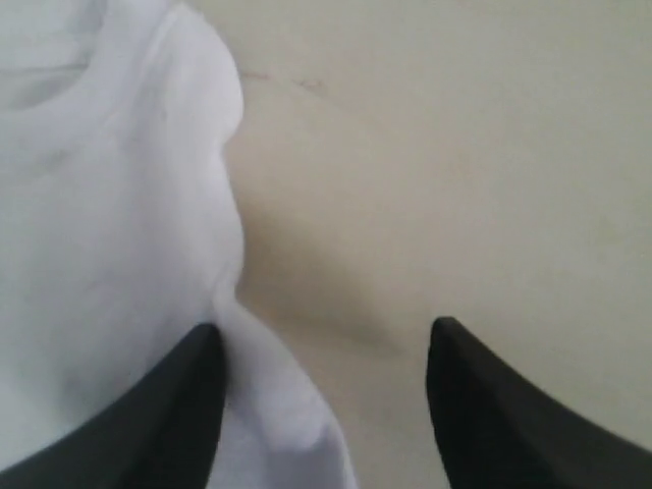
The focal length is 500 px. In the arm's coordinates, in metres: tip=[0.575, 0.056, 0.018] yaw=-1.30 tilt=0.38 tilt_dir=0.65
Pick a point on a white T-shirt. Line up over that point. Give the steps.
White T-shirt: pixel (120, 96)
Where the gripper would land: (336, 350)
Error right in the image: about -0.057 m
Error up in the image: about 0.066 m
Image right, in the arm's axes = (cos(yaw), sin(yaw)) = (cos(-1.30), sin(-1.30)) = (0.267, -0.964)
Image up, in the arm's axes = (-sin(yaw), cos(yaw)) = (0.964, 0.267)
Move = error right * image right + error up * image up = -0.057 * (0.267, -0.964) + 0.066 * (0.964, 0.267) = (0.048, 0.073) m
Goal = tip + move = (0.575, 0.056) + (0.048, 0.073) = (0.623, 0.129) m
Distance to move = sqrt(0.048^2 + 0.073^2) = 0.087 m
Lined up before the move (within 0.02 m)? 0.087 >= 0.02, so no
